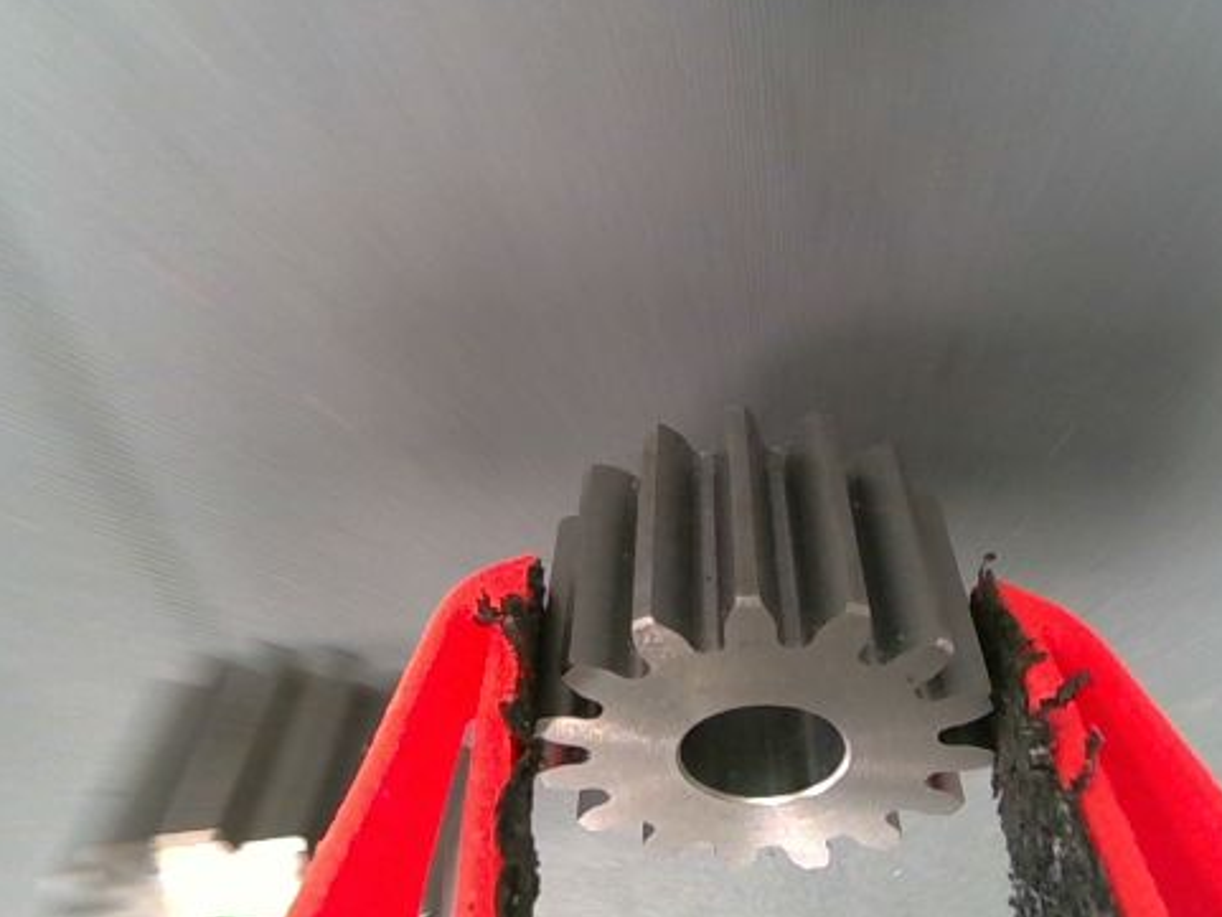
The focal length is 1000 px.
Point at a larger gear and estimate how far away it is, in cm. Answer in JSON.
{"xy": [763, 651], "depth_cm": 7.8}
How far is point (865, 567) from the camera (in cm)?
8.7
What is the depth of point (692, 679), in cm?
8.0
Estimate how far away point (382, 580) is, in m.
0.138
